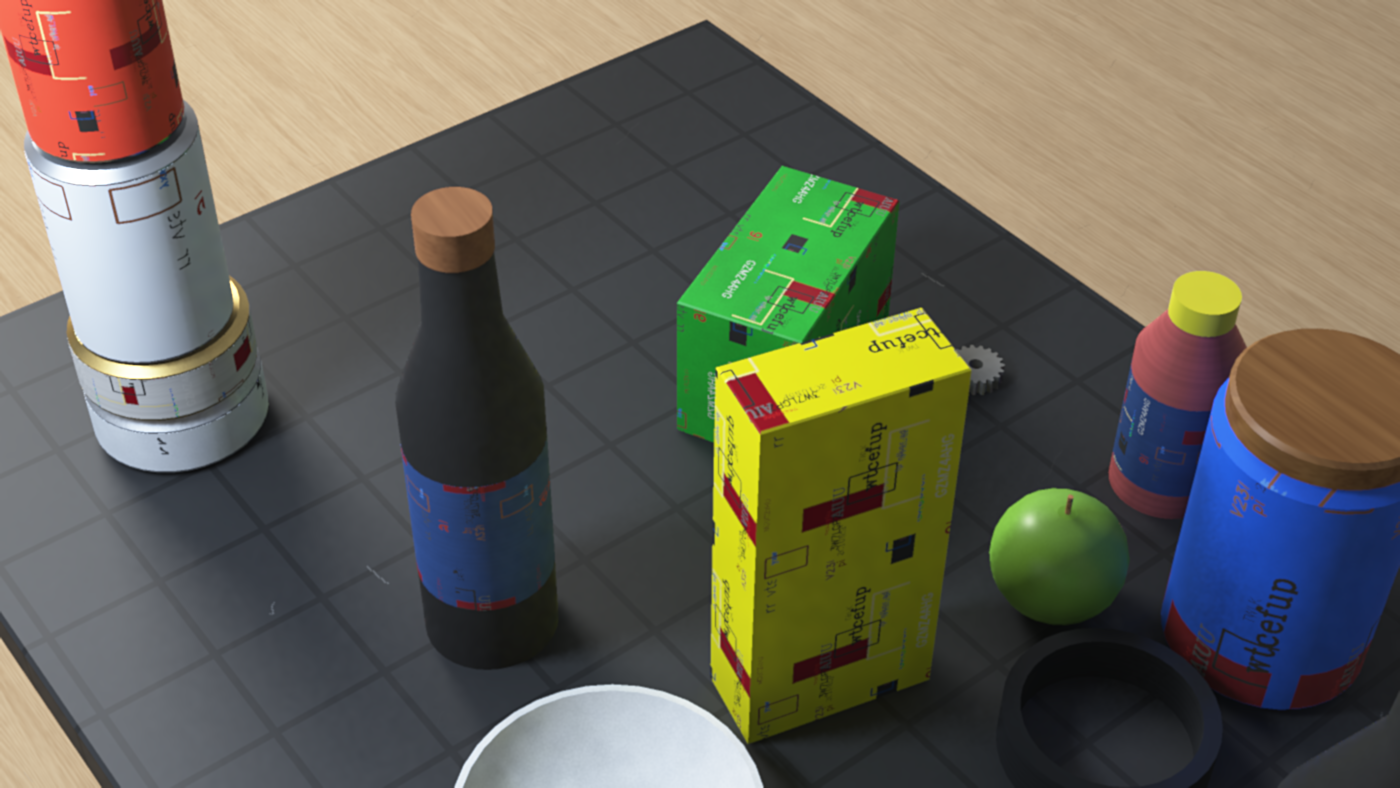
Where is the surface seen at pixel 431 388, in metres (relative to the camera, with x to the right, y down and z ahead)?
(-0.104, -0.002, 0.768)

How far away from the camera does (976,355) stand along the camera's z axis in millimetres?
1010

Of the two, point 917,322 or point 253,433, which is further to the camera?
point 253,433

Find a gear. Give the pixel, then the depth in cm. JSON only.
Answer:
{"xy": [982, 368], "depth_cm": 100.3}

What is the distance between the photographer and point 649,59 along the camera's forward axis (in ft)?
4.002

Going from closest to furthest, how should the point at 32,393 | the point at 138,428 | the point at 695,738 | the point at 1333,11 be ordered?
the point at 695,738 → the point at 138,428 → the point at 32,393 → the point at 1333,11

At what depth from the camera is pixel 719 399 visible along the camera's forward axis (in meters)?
0.746

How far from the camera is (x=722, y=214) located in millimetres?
1107

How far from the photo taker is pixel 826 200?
3.215 ft

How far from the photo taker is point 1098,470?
96.2 centimetres

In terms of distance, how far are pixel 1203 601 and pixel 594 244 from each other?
40.7 centimetres

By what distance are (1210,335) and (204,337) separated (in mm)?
456

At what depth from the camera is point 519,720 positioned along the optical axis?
32.00 inches

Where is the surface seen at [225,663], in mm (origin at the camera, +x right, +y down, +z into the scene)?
(-209, 119, 870)

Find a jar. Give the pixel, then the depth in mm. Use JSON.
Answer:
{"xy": [1291, 521], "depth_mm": 775}

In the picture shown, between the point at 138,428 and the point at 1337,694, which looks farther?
the point at 138,428

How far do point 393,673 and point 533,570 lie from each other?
84mm

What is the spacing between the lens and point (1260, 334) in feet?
7.054

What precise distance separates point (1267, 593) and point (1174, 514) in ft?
0.441
